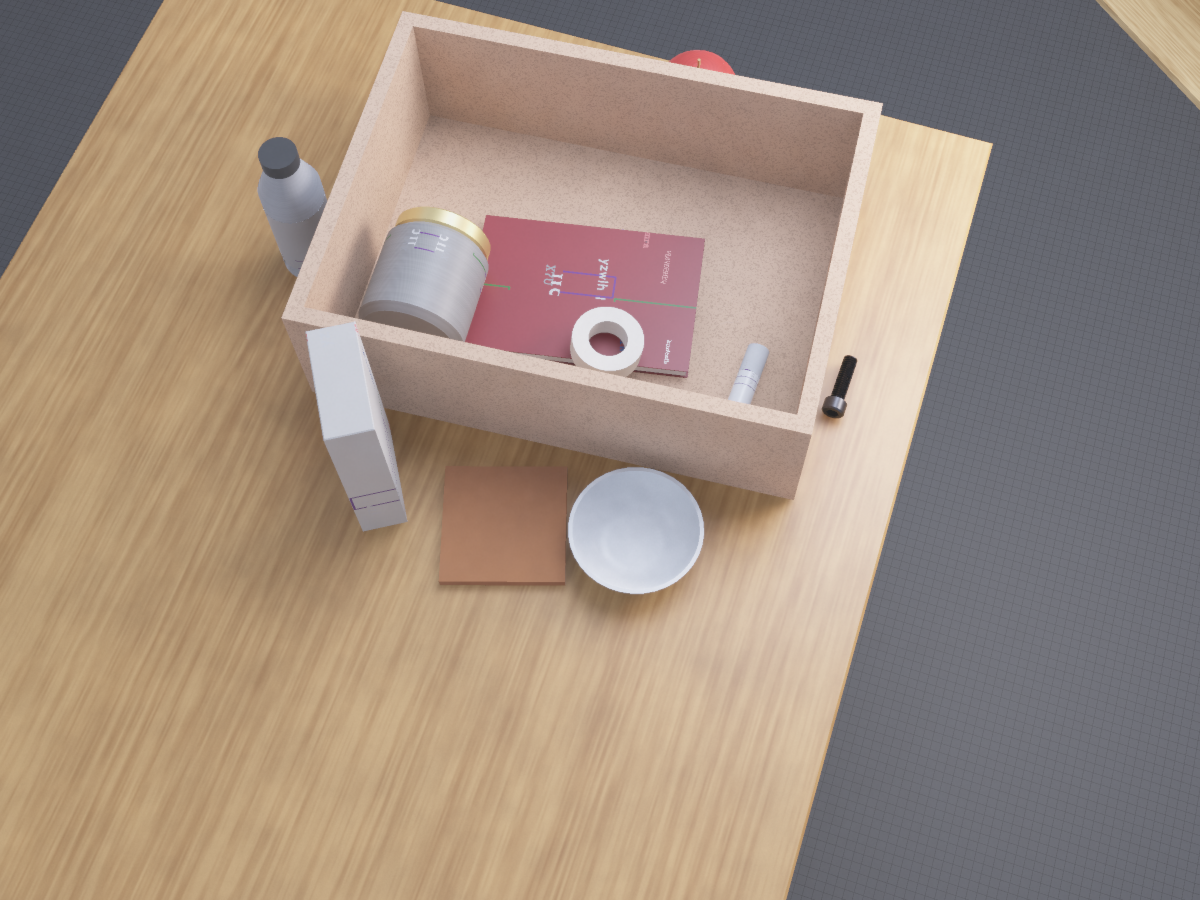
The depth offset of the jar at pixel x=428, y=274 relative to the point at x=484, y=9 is -110.0 centimeters.
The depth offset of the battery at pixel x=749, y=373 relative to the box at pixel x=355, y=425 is 17.9 centimeters.
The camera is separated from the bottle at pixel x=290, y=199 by 114.5 centimeters.
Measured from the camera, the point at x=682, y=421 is 107.7 centimeters away.
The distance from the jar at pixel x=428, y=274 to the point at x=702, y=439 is 25.0 centimeters.
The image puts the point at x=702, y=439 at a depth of 109.6 centimeters.
